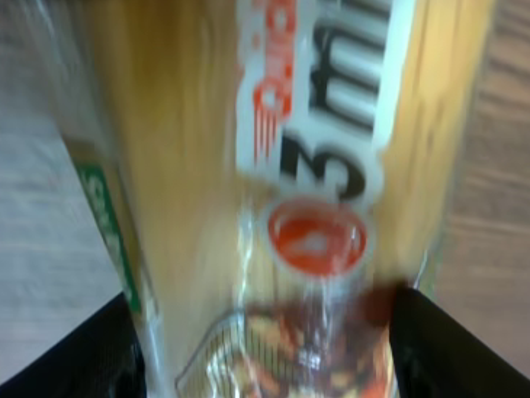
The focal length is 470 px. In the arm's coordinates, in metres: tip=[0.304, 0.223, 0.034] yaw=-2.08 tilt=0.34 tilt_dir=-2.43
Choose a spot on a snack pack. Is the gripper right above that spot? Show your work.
Snack pack: pixel (253, 10)
Where the gripper would land: (275, 310)
Error right in the image ≈ -0.001 m
Error up in the image ≈ 0.059 m
Image right, in the arm's axes = (cos(yaw), sin(yaw)) = (cos(-2.08), sin(-2.08)) = (-0.487, -0.873)
Image up, in the arm's axes = (-sin(yaw), cos(yaw)) = (0.873, -0.487)
Move = error right · image right + error up · image up = -0.001 · (-0.487, -0.873) + 0.059 · (0.873, -0.487) = (0.052, -0.028) m
Target = tip + move = (0.304, 0.223) + (0.052, -0.028) = (0.356, 0.195) m
Length of the move = √(0.052² + (-0.028)²) = 0.059 m
Lined up (within 0.02 m)? 0.059 ≥ 0.02, so no
